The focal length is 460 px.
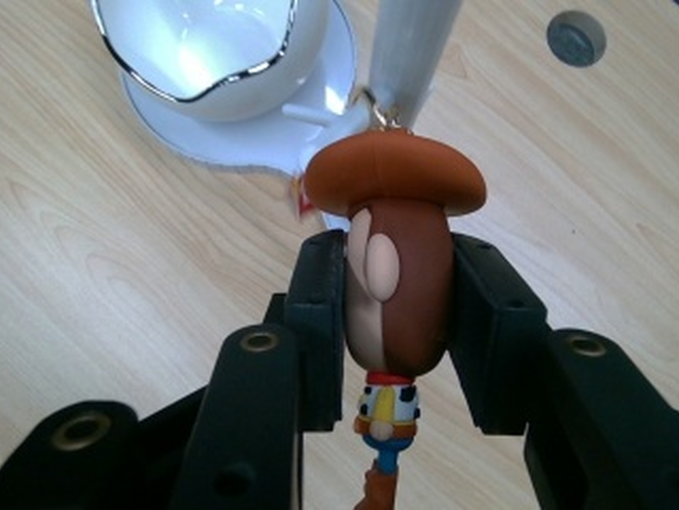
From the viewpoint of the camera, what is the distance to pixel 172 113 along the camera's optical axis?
12.76 inches

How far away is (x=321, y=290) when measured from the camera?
0.082 metres

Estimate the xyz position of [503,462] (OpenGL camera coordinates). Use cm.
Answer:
(11.3, -14.2, -31.1)

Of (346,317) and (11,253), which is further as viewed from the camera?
(11,253)

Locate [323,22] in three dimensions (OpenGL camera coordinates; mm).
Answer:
(-9, 134, -265)

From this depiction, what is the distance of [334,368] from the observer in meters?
0.080

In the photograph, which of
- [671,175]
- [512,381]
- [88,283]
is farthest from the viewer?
[671,175]

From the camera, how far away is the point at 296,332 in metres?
0.078

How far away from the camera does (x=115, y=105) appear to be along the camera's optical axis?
338 mm

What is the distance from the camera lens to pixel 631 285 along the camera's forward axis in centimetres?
33.1

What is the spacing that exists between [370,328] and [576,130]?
333 millimetres

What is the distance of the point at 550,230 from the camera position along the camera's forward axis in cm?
33.5

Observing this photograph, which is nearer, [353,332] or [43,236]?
[353,332]

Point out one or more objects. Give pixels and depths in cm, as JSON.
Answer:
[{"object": "small cowboy figurine", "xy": [393, 264], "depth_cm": 8.6}, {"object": "white post", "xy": [414, 47], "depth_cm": 11.7}]

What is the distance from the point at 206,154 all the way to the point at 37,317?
0.517 feet

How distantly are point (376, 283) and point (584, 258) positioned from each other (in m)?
0.303

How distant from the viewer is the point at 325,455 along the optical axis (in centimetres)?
30.8

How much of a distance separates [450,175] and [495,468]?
0.287 m
